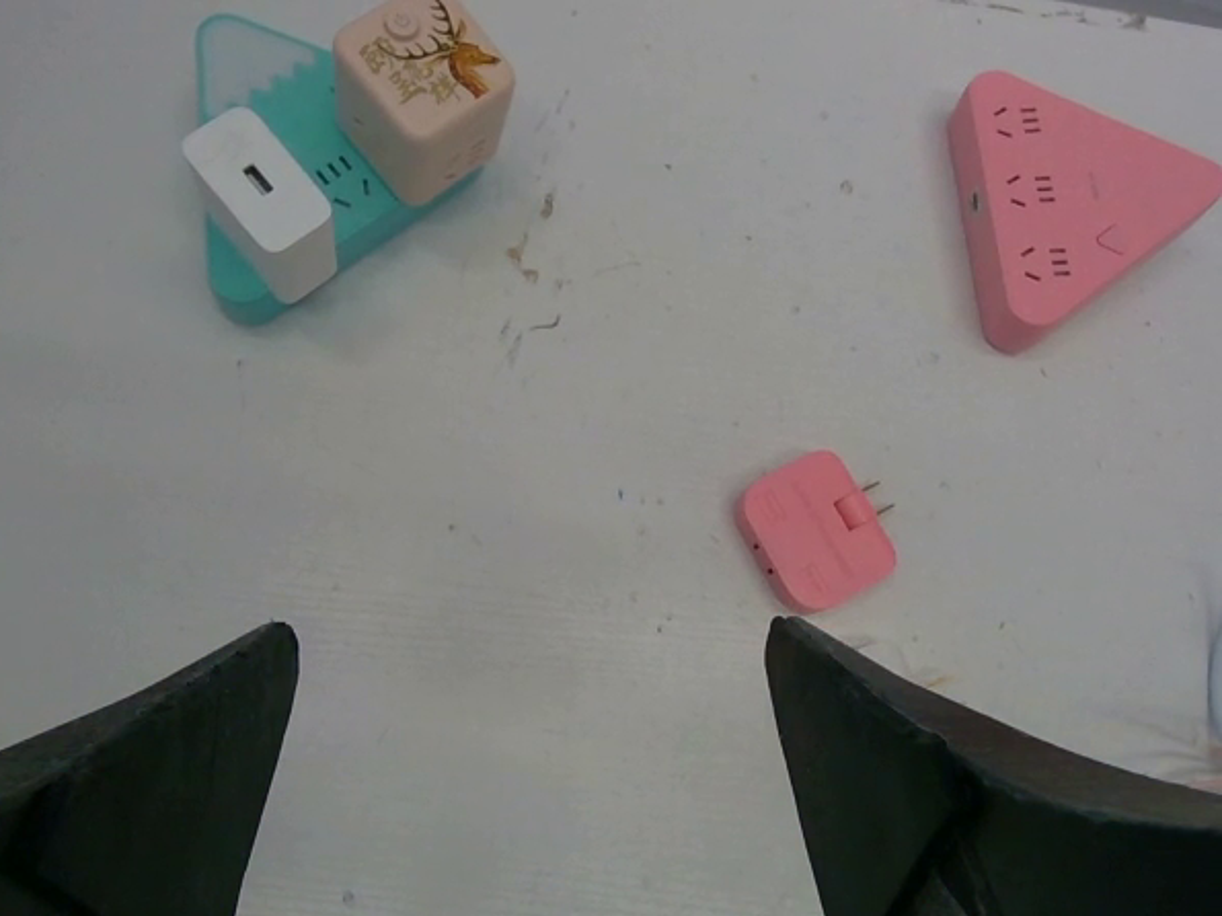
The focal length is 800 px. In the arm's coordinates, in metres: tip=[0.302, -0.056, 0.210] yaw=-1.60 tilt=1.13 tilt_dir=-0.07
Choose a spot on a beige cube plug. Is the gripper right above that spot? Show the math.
Beige cube plug: pixel (426, 87)
Going straight down, the gripper lands at: (511, 691)
Offset right in the image ≈ -0.041 m
Offset up in the image ≈ 0.223 m
Image right, in the arm's axes = (cos(yaw), sin(yaw)) = (cos(-1.60), sin(-1.60)) = (-0.029, -1.000)
Image up, in the arm's axes = (-sin(yaw), cos(yaw)) = (1.000, -0.029)
Move = offset right × image right + offset up × image up = -0.041 × (-0.029, -1.000) + 0.223 × (1.000, -0.029) = (0.224, 0.035) m
Goal = tip + move = (0.302, -0.056) + (0.224, 0.035) = (0.526, -0.021) m
Length of the move = √(0.224² + 0.035²) = 0.227 m
Lined up (within 0.02 m)? 0.227 ≥ 0.02, so no
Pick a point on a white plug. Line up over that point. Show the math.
White plug: pixel (261, 196)
Going straight down, the gripper lands at: (511, 691)
Offset right in the image ≈ -0.098 m
Offset up in the image ≈ 0.171 m
Image right, in the arm's axes = (cos(yaw), sin(yaw)) = (cos(-1.60), sin(-1.60)) = (-0.029, -1.000)
Image up, in the arm's axes = (-sin(yaw), cos(yaw)) = (1.000, -0.029)
Move = offset right × image right + offset up × image up = -0.098 × (-0.029, -1.000) + 0.171 × (1.000, -0.029) = (0.174, 0.093) m
Goal = tip + move = (0.302, -0.056) + (0.174, 0.093) = (0.476, 0.037) m
Length of the move = √(0.174² + 0.093²) = 0.197 m
Lined up before moving (within 0.02 m)? 0.197 ≥ 0.02, so no
